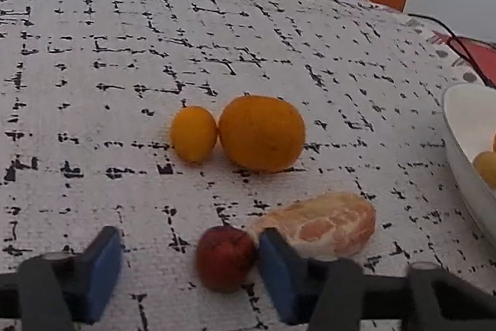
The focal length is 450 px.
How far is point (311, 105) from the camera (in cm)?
28.3
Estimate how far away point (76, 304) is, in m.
0.09
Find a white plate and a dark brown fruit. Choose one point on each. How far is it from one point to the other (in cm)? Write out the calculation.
White plate: at (476, 111), depth: about 29.0 cm
Dark brown fruit: at (225, 250), depth: about 16.0 cm
Gap across the image: about 21.0 cm
Depth gap = 29.0 - 16.0 = 13.0 cm
Total distance = sqrt(gap across the image^2 + depth gap^2) = sqrt(21.0^2 + 13.0^2) = 24.7 cm
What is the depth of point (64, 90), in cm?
23.2
